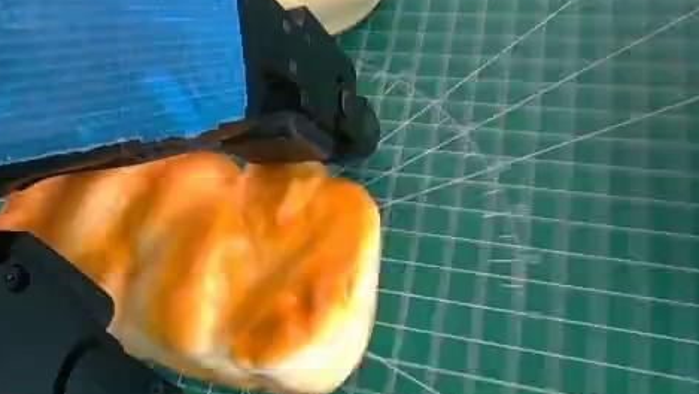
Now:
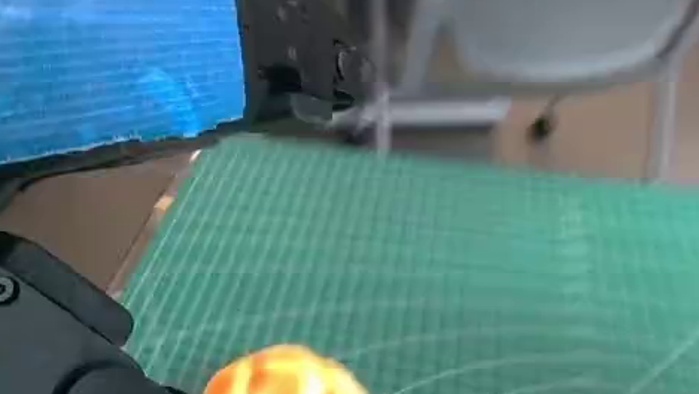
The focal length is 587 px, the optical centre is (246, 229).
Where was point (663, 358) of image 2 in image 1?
out of view
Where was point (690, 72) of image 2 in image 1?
out of view
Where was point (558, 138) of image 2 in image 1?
out of view
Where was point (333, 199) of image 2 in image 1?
out of view
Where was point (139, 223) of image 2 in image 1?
out of view
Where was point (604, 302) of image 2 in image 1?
out of view
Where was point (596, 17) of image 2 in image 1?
out of view
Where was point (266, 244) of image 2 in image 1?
out of view
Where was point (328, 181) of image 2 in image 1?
out of view
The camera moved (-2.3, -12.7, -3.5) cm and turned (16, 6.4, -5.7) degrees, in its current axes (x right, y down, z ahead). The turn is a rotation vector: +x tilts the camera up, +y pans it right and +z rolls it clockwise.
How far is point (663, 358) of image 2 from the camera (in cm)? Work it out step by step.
In image 1: out of view, so can't triangulate
Estimated depth ≈ 29.0 cm
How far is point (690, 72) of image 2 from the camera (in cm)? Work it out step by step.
In image 1: out of view, so can't triangulate
Estimated depth ≈ 149.4 cm
